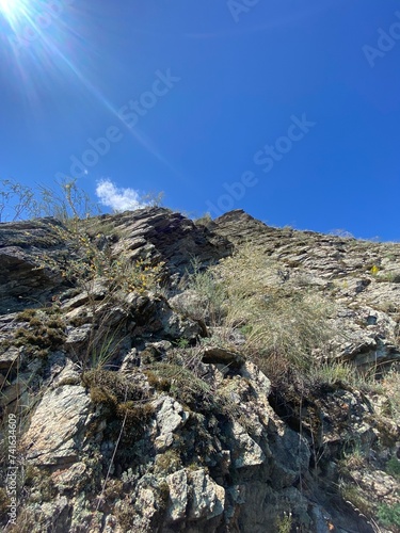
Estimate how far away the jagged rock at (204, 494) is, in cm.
182.2
